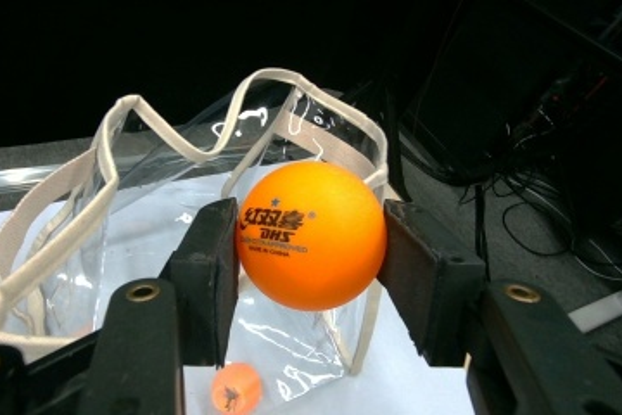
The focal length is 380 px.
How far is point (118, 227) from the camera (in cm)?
39.7
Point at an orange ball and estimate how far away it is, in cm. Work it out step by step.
Location: (237, 383)
Endpoints: (211, 388), (261, 388)
Size in pixels = 261 - 211 = 50 px
Real size ~ 3.9 cm
Depth = focal length * real size / size in pixels = 380 * 3.9 / 50 = 29.6 cm
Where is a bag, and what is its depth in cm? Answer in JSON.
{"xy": [101, 220], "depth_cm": 17.8}
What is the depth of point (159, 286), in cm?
6.8
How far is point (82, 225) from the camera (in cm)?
16.4
